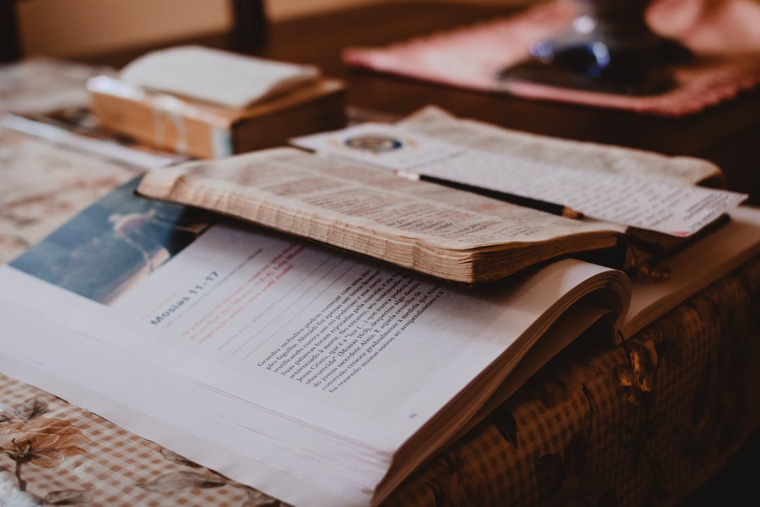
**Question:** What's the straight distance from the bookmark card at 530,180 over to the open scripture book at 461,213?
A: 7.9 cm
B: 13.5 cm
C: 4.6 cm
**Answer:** A

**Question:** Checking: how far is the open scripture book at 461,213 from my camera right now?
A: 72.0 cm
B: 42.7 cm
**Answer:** B

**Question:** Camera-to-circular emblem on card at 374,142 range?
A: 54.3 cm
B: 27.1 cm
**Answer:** A

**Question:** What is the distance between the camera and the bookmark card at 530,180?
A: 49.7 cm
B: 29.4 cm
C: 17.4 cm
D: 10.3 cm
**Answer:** A

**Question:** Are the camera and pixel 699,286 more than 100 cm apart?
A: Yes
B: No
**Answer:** B

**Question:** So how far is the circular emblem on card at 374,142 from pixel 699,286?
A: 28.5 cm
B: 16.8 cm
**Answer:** B

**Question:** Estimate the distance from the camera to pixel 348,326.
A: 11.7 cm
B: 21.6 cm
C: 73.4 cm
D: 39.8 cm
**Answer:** D

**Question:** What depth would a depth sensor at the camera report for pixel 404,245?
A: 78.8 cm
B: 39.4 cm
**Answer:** B

